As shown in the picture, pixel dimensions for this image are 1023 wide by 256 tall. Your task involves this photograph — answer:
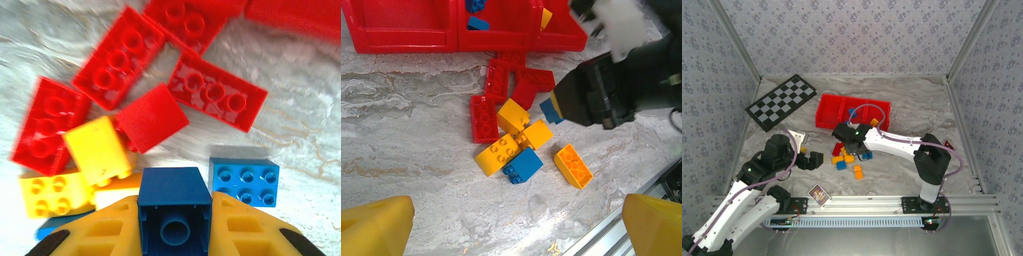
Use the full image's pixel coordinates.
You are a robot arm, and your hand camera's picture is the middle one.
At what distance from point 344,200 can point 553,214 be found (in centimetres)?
25.3

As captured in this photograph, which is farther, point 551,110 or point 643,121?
point 643,121

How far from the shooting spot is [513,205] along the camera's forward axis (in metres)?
0.28

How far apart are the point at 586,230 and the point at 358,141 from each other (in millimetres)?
328

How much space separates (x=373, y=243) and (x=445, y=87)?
0.840 ft

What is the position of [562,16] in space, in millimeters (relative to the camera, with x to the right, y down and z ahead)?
(99, -226, 419)

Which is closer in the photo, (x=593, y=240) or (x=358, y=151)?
(x=358, y=151)

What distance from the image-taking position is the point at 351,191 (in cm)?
22.1

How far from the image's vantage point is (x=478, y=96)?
11.38 inches

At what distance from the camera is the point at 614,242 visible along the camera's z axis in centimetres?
32.4

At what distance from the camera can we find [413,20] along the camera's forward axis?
310 mm

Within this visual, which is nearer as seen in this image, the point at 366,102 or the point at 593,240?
the point at 366,102

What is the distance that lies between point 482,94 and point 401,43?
0.401 ft

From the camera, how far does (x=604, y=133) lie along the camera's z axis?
1.278 feet

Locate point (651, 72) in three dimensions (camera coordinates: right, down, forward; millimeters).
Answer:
(105, -42, 158)

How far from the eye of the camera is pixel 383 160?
242 mm

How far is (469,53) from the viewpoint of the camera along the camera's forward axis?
13.17 inches

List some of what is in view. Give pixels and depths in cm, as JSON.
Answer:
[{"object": "marble table", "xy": [421, 160], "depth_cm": 25.7}]
